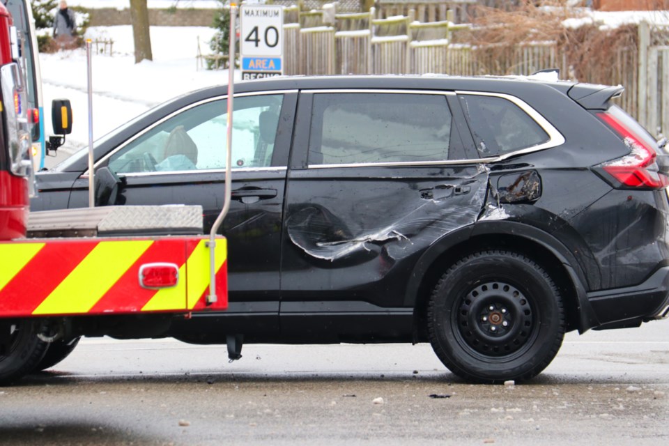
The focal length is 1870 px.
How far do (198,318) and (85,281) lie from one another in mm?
2845

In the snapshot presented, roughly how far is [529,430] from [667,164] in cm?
290

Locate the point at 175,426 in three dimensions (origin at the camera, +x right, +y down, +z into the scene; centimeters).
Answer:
(-81, 104, 961)

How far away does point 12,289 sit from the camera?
8110 mm

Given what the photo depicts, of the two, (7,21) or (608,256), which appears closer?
(7,21)

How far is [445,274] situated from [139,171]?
1.98 meters

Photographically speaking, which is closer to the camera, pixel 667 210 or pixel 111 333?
pixel 111 333

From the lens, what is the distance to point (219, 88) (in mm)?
11693

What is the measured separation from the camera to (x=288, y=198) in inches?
444

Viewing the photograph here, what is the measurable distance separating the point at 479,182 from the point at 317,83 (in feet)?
4.05

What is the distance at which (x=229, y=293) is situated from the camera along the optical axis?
1120 cm

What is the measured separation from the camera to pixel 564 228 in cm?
1119

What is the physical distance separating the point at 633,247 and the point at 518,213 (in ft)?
2.40

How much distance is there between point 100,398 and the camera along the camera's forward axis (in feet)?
36.2

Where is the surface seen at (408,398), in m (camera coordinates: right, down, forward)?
(0.43, 1.01, 10.80)

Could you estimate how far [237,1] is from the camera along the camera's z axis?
4538 cm

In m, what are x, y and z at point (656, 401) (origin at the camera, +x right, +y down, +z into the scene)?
(1.84, 1.02, 10.68)

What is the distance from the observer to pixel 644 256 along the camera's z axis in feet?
37.0

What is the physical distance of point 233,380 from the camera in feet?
39.7

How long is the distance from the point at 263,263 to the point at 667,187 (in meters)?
2.77
